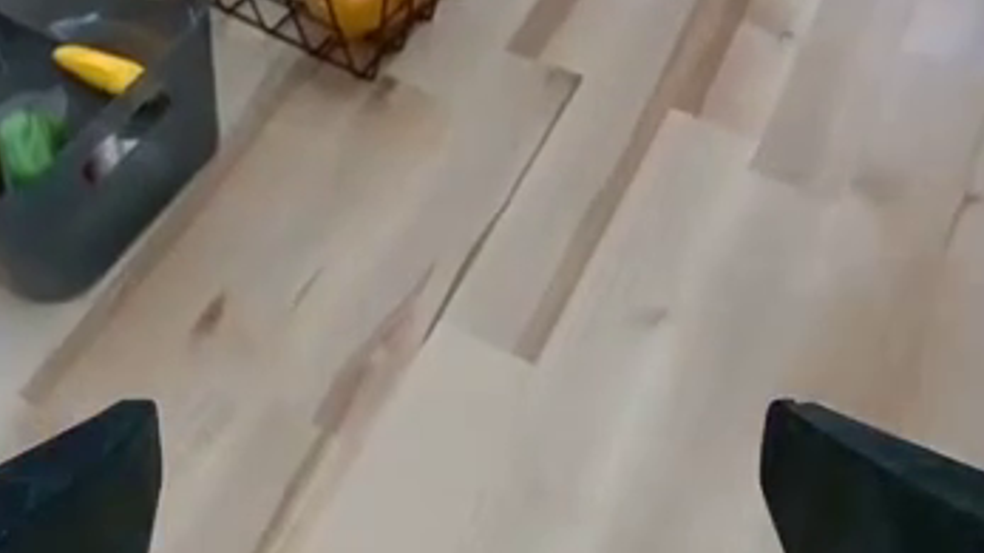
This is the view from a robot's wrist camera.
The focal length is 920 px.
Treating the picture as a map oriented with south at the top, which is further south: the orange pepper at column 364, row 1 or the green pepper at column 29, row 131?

The orange pepper.

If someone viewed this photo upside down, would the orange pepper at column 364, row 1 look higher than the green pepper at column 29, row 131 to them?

No.

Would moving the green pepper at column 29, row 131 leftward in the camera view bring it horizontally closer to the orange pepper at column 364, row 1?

No.

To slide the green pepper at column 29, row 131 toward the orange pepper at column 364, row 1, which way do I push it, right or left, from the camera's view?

Right.

